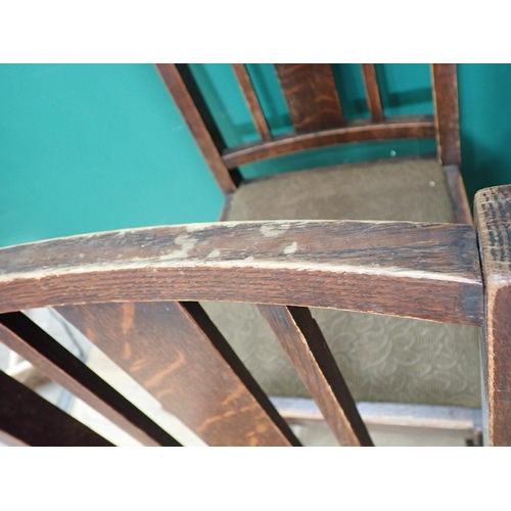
What is the depth value of the chair back near (x=312, y=117) in mm? Number only.
=> 1162
Find the distance between the seat cushion and the camera. [mm] Number only.
=> 987
